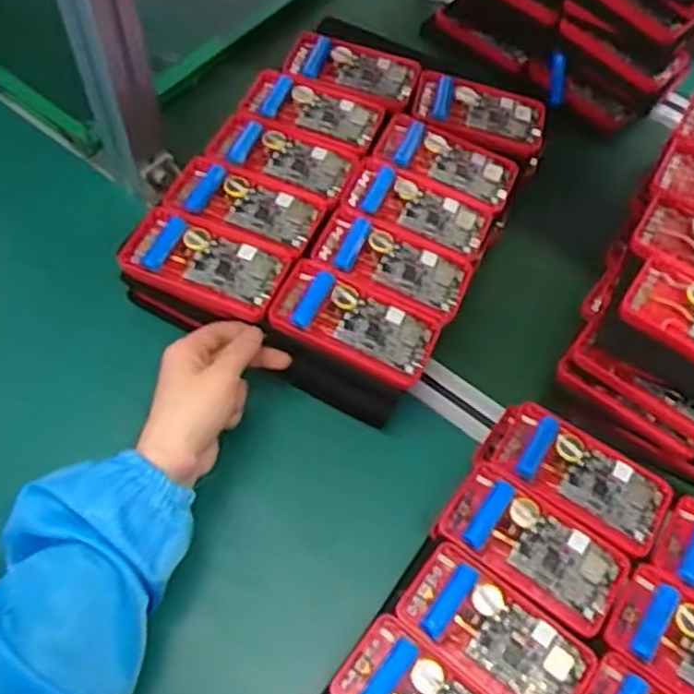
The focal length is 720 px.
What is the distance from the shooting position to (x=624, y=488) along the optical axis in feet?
1.72

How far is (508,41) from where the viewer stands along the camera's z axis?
0.79 metres

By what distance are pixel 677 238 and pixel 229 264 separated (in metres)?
0.35

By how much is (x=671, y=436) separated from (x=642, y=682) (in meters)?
0.19

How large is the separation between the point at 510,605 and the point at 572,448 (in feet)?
0.41

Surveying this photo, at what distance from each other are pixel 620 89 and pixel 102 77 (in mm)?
514

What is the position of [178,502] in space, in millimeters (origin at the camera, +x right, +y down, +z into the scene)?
(-111, 103, 479)

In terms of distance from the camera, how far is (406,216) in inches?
24.04

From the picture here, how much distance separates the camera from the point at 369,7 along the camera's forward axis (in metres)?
0.93

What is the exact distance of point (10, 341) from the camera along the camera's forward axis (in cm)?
55.1

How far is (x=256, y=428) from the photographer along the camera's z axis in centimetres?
57.3

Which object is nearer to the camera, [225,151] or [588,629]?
[588,629]

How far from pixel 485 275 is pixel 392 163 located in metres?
0.14

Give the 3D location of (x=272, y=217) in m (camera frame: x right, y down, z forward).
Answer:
(-0.060, -0.106, 0.590)

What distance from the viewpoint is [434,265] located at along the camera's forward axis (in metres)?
0.59

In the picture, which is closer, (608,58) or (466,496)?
(466,496)

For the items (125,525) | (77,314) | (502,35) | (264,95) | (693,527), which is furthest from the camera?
(502,35)

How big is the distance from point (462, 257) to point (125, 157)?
0.30 metres

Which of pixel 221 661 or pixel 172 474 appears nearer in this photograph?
pixel 172 474

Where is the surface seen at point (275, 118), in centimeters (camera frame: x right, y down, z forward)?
(-6.4, -20.3, 64.5)

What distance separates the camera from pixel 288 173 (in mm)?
619

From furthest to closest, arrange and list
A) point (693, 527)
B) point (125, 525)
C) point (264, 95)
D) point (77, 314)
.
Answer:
point (264, 95) > point (77, 314) > point (693, 527) > point (125, 525)

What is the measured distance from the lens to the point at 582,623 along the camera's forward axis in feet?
1.57
